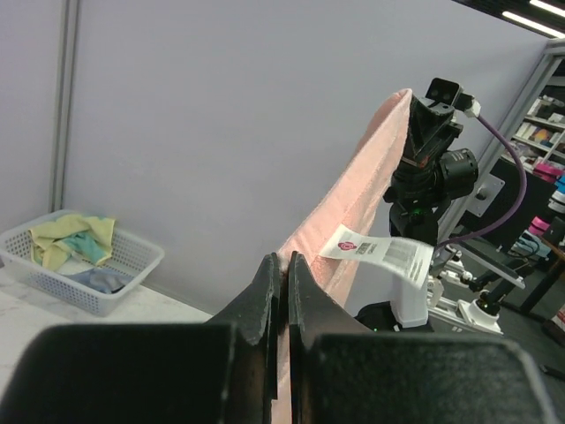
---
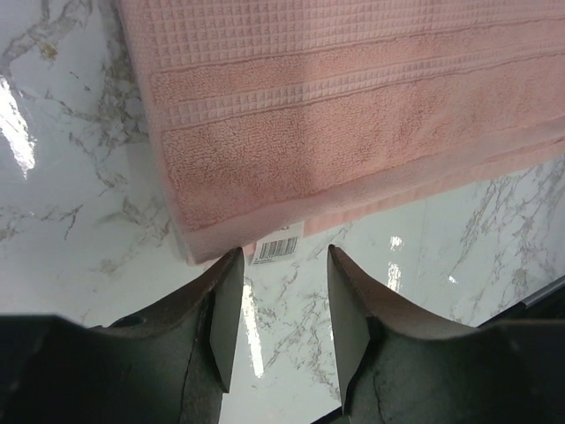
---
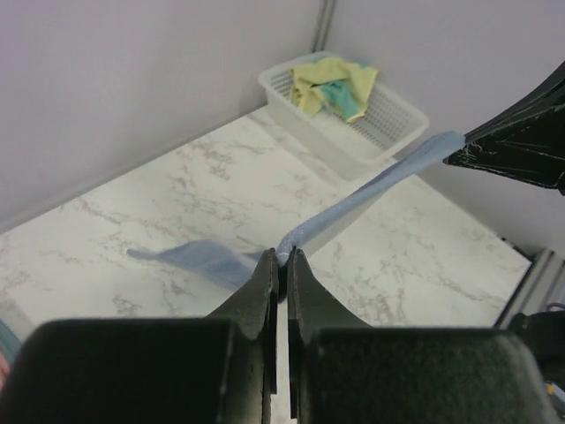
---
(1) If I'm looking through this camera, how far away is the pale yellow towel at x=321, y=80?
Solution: 88.0 centimetres
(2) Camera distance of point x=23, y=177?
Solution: 56.5 centimetres
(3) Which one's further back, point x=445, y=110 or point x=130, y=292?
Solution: point x=445, y=110
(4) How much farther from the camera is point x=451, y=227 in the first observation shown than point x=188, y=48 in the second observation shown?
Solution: 76.7 centimetres
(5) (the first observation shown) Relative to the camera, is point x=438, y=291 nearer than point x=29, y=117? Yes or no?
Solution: no
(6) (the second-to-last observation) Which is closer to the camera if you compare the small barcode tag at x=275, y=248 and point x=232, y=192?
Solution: point x=232, y=192
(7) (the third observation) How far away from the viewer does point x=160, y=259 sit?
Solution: 60.8 centimetres
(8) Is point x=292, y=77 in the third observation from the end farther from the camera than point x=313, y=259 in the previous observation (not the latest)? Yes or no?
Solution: yes
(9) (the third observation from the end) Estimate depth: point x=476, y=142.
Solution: 82.9 centimetres
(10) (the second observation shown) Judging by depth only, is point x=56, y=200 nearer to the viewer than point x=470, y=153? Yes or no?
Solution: yes
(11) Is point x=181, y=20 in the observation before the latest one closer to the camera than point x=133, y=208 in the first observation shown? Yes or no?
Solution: yes
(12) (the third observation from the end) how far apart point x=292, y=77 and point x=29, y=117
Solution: 64.3 centimetres
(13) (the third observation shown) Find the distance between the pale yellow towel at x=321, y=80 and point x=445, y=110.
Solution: 30.7 centimetres
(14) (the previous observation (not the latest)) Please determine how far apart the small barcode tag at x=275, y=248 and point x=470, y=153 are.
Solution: 15.2 centimetres
